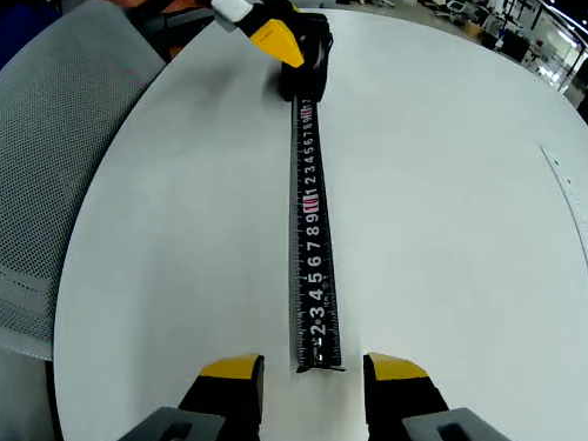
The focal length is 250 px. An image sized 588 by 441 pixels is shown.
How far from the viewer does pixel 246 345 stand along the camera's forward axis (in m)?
0.134

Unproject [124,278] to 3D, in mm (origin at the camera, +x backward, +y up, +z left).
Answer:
(-155, -41, 130)

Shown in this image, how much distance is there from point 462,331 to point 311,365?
0.356 feet

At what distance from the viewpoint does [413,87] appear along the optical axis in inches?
9.99

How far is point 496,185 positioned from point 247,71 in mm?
311

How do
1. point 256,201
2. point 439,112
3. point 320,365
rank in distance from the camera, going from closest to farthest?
1. point 320,365
2. point 256,201
3. point 439,112

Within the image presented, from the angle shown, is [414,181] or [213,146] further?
[213,146]

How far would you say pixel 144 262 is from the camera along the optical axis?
16.0 centimetres

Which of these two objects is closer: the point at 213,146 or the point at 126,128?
the point at 213,146

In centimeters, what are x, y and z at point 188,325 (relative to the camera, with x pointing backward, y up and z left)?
(-14.0, -6.6, 6.8)

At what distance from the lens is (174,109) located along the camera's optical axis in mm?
242

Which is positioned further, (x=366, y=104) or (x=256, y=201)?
(x=366, y=104)

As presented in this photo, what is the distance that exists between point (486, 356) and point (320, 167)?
0.607ft

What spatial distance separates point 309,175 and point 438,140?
144 mm

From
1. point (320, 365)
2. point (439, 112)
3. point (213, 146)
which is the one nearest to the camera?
point (320, 365)

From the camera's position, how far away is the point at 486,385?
0.354 ft

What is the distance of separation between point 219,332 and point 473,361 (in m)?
0.174

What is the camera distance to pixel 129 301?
147mm

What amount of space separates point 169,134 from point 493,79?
544 mm

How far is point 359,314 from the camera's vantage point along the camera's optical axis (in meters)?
0.141

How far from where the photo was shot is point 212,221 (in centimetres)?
17.3

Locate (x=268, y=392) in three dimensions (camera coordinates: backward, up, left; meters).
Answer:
(-0.121, -0.100, 0.016)

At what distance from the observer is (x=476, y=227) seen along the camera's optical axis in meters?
0.165
